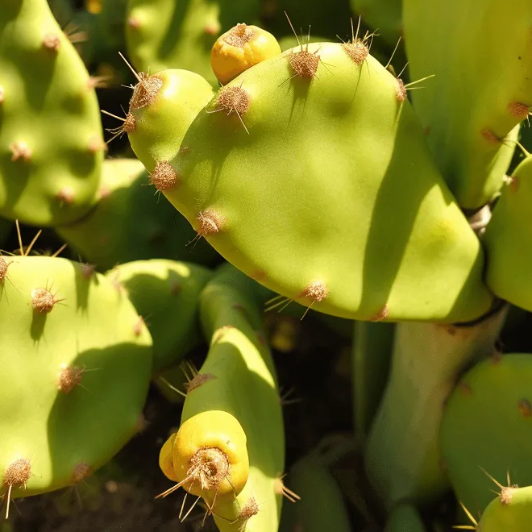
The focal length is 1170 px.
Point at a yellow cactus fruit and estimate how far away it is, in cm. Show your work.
Position in the image: (207, 455)
Edge pixels: (161, 468), (245, 444)
Size in pixels = sqrt((245 - 161)**2 + (468 - 444)**2) = 87 px
Physical size ~ 4.1 cm
Distance = focal length * physical size / size in pixels = 1170 * 4.1 / 87 = 55.1 cm
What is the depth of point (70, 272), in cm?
66.1
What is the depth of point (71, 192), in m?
0.762
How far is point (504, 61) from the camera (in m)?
0.603
